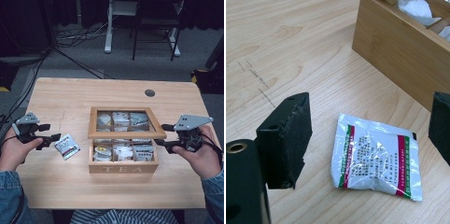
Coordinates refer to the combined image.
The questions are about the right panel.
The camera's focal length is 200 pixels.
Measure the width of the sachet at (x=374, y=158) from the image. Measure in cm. About 7.9 centimeters
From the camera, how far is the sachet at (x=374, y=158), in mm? About 179 millimeters
